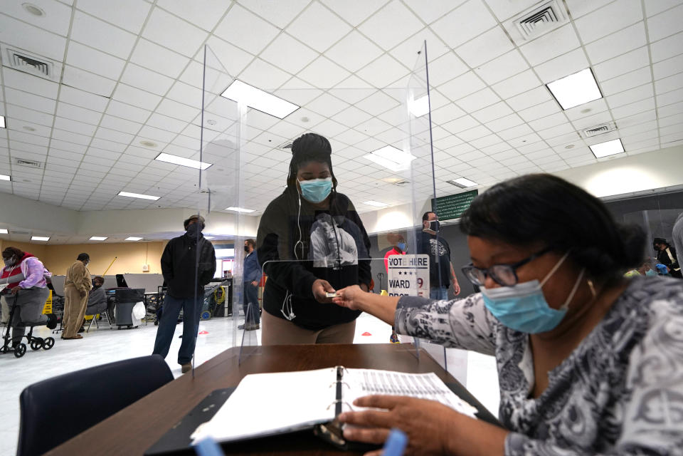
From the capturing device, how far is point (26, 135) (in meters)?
4.70

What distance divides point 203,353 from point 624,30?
433cm

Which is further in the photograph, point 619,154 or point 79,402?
point 619,154

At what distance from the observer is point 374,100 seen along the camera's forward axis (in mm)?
1260

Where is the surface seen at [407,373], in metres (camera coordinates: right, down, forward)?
(0.16, 0.35, 0.75)

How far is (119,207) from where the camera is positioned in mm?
9180

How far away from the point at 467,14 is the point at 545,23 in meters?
0.76

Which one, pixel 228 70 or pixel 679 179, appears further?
pixel 679 179

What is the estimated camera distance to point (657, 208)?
6.14 metres

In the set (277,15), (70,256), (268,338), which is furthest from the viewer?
(70,256)

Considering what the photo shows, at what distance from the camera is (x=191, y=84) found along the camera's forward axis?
3596 mm

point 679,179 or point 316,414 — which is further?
point 679,179

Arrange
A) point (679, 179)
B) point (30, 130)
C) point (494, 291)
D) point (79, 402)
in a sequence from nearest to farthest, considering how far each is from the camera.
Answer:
1. point (494, 291)
2. point (79, 402)
3. point (30, 130)
4. point (679, 179)

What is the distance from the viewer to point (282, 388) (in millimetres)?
630

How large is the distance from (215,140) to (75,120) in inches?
183

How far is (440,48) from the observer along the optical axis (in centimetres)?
312

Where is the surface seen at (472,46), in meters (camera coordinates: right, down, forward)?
(1.30, -1.80, 3.10)

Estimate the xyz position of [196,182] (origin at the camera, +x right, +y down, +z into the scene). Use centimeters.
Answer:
(-315, -100, 677)

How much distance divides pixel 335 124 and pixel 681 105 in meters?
5.95

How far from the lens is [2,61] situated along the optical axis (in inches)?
124

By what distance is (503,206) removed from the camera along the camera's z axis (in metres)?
0.54

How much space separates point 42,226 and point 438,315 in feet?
36.9

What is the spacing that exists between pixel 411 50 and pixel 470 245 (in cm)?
310
